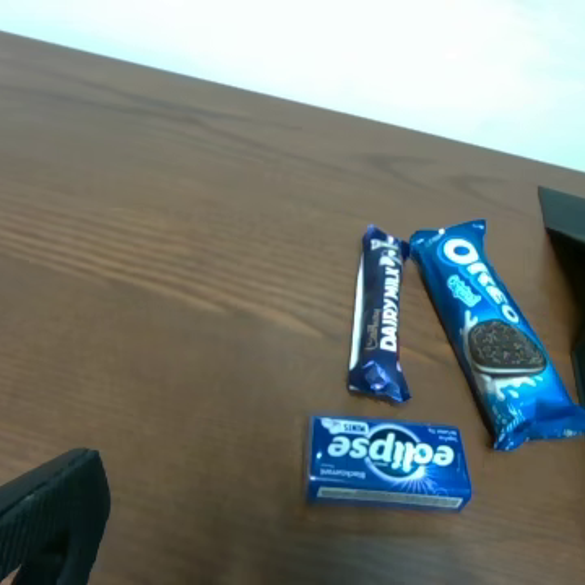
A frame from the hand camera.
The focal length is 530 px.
The blue Oreo packet at (530, 411) and the blue Eclipse box at (390, 463) are 0.080 metres apart.
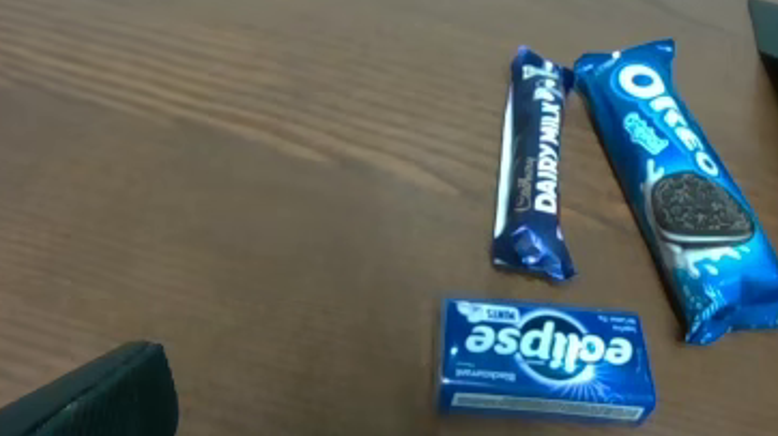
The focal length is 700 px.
The blue Eclipse box at (549, 361) and the blue Oreo packet at (733, 295) are 0.080 metres apart.
